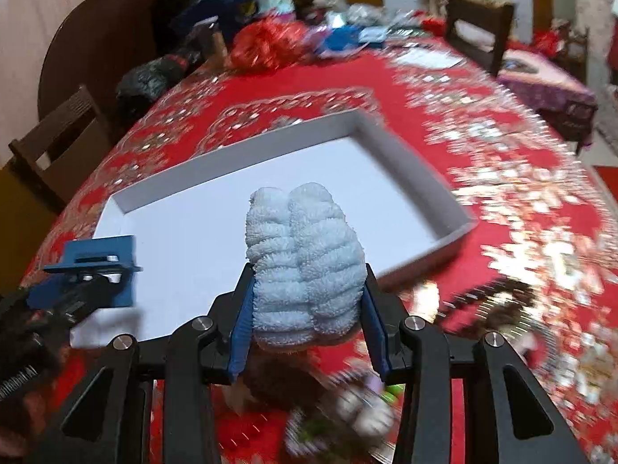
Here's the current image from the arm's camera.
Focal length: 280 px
The physical width of the fluffy pale blue scrunchie comes out to 1.8 in.
From the camera's viewpoint, the closer of the white tray and the fluffy pale blue scrunchie is the fluffy pale blue scrunchie.
distance from the white tray at x=185, y=215 to the fluffy pale blue scrunchie at x=305, y=256 is roughly 8.8 in
